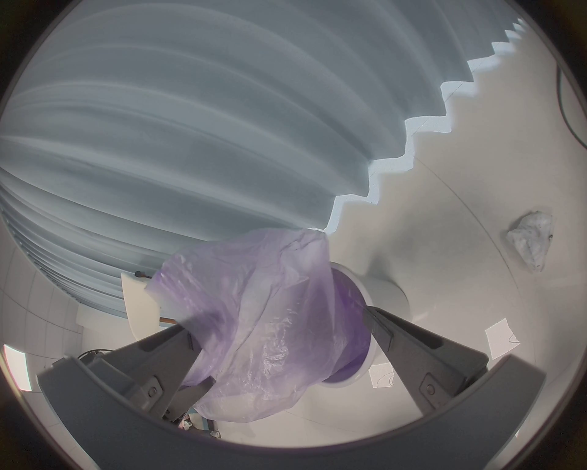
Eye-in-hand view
- Would you say pixel 188,221 sits under 20 centimeters away from the camera?
- no
- depth from camera for pixel 312,219
Use centimeters. Tell me briefly.
- Roughly 58.6 centimeters.
- Estimate the distance from the camera to pixel 210,130. Use centimeters. Tell me briefly.
- Depth: 33.8 centimeters.
- Of pixel 424,241 and pixel 211,230, which one is farther from the camera? Tell me briefly.
- pixel 211,230
- What distance separates pixel 399,210 from the camera? Use centimeters. Tell me briefly.
- Looks like 39.8 centimeters.
- Depth of pixel 340,145 from the viewer? Use centimeters. Tell me briefly.
- Somewhere near 39.1 centimeters.
- Measure how far pixel 340,145 and pixel 211,230 are from each other. Use centimeters. Tell me briefly.
- Best guess: 50.0 centimeters.
- What distance is there between pixel 210,130 and pixel 188,221? Use centimeters. Tell me briefly.
- 30.5 centimeters or so.
